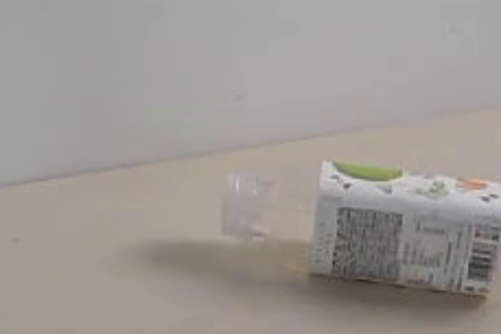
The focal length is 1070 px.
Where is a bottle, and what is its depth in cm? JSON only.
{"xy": [403, 230], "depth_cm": 62.4}
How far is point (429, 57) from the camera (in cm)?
89.9
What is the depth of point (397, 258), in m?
0.632
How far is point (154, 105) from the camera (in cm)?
77.3
